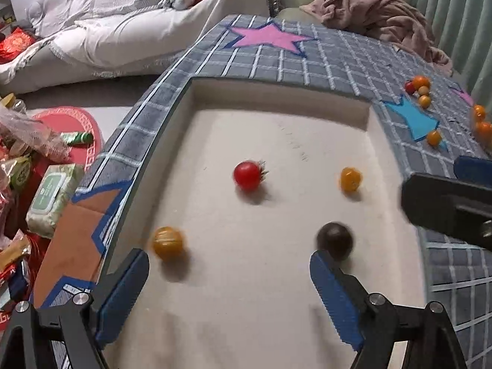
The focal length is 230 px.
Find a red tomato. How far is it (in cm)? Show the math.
Pixel: (247, 174)
Edge pixels: (240, 190), (255, 161)
Size in pixels = √((255 - 240)² + (190 - 161)²) = 33 px
Actual size ≈ 2.4 cm
Depth = focal length · actual size / size in pixels = 230 · 2.4 / 33 = 16.7 cm
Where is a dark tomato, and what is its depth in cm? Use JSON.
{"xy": [334, 240], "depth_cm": 13.3}
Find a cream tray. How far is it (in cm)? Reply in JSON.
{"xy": [263, 344], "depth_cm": 11.8}
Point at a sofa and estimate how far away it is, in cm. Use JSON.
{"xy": [137, 20], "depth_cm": 86.0}
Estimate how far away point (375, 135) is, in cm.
20.4
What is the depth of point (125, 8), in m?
1.125
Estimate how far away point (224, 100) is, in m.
0.245
